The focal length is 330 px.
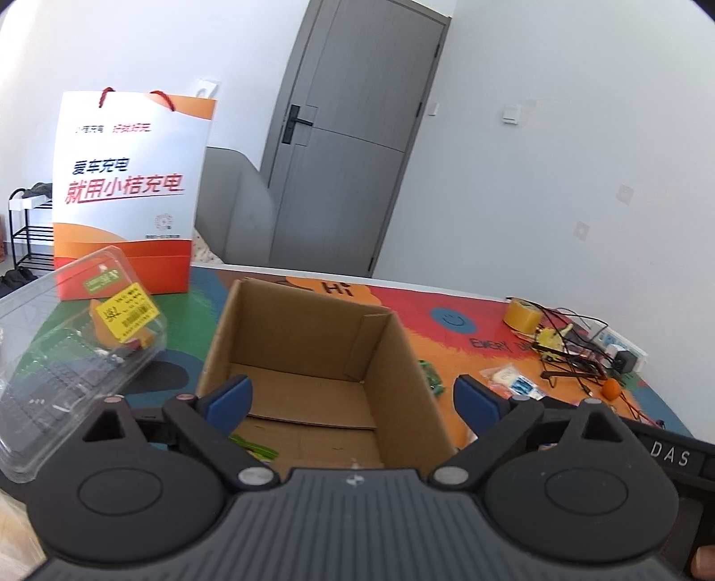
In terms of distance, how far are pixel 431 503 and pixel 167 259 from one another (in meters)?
0.440

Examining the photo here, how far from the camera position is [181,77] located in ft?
4.327

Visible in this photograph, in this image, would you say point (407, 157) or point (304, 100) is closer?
point (304, 100)

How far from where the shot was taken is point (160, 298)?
40.0 cm

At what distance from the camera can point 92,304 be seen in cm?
22.4

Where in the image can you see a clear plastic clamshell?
[67,349]

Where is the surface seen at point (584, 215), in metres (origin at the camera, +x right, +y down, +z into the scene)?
(0.739, -0.269, 0.856)

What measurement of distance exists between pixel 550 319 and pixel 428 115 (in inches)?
60.35

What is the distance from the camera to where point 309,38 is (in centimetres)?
142.5

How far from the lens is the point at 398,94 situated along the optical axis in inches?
68.54

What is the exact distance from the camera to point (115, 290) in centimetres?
25.1

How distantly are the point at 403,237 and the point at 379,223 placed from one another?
0.866 ft

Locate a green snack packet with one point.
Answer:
(253, 447)

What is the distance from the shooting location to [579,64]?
775mm

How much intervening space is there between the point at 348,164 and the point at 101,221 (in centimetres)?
175.9

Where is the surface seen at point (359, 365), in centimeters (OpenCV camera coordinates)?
(0.6, 6.9, 34.7)

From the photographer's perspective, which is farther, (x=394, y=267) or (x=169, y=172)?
(x=394, y=267)

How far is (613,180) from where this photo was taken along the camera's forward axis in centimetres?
74.1

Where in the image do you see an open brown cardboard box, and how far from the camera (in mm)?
(313, 358), 339 mm

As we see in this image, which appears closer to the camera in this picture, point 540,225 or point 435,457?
point 435,457
